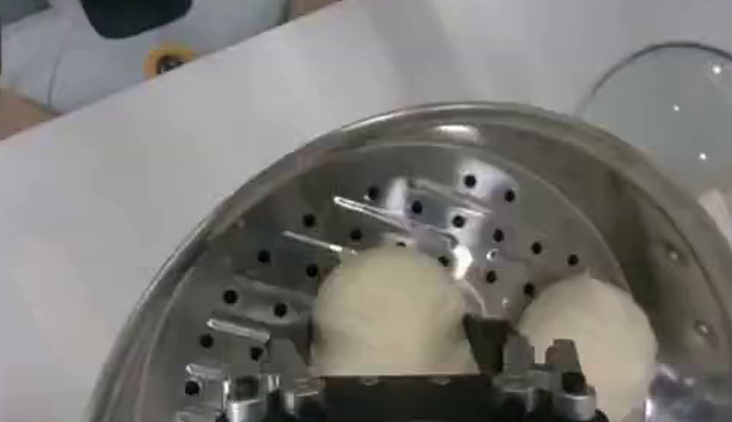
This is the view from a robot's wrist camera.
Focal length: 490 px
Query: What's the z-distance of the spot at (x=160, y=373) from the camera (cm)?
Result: 22.4 centimeters
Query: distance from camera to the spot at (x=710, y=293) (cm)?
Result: 22.3 centimeters
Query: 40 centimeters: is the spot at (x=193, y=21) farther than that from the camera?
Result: yep
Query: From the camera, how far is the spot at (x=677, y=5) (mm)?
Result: 485 millimeters
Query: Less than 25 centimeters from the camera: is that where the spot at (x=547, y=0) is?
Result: nope
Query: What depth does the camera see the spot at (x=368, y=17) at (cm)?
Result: 41.3 centimeters
